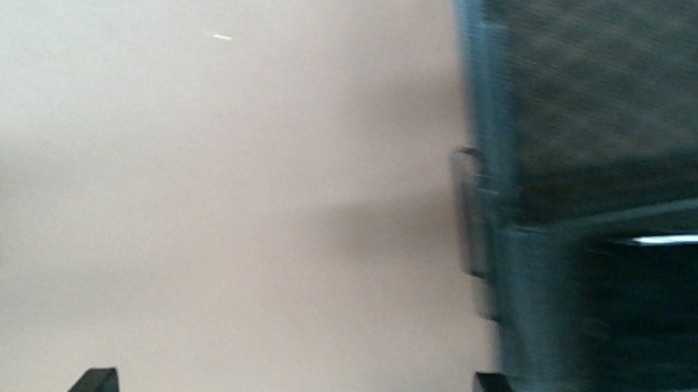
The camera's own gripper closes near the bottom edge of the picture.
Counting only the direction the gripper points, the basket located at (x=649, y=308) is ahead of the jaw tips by 11.8 centimeters.
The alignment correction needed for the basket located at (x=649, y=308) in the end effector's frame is 15.9 centimeters to the right and 2.1 centimeters down.
